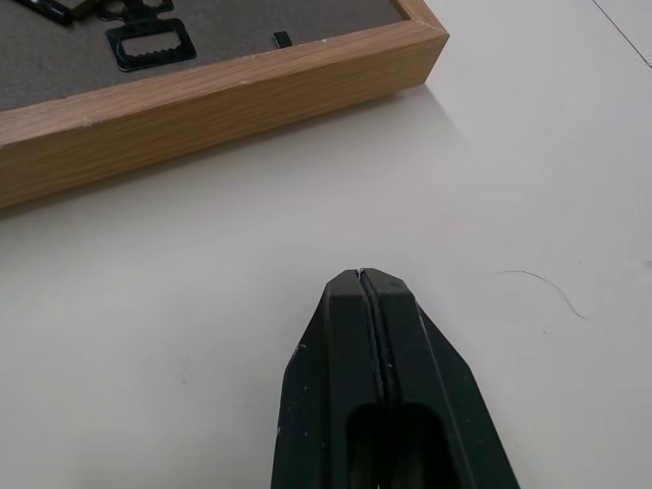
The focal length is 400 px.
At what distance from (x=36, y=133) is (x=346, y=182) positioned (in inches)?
3.48

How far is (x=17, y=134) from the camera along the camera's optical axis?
0.099m

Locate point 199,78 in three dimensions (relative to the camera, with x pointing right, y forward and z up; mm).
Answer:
(-35, 116, 48)

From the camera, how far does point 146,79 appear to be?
0.112m

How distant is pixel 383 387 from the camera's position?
0.061 m

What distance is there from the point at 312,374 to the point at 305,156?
0.295 ft

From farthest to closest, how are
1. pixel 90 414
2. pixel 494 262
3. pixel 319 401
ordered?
pixel 494 262 → pixel 90 414 → pixel 319 401

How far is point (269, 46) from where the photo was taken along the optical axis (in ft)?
0.432

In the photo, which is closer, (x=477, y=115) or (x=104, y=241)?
(x=104, y=241)

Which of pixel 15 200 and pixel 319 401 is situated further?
pixel 15 200

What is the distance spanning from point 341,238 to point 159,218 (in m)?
0.056

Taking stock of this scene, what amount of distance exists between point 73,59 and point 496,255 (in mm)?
145

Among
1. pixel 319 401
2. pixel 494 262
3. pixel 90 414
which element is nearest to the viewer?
pixel 319 401

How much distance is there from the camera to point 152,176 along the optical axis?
12.5 cm

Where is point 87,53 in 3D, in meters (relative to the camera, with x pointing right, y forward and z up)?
(-0.069, 0.118, 0.057)

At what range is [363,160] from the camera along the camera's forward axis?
14.1 cm

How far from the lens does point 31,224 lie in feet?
0.368

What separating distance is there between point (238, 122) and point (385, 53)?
5.4 centimetres

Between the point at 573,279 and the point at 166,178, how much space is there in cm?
13.9

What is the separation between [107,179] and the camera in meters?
0.122

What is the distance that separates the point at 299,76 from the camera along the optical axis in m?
0.124

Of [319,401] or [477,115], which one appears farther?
[477,115]

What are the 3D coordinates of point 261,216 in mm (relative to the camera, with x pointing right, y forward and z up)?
(-18, 125, 9)
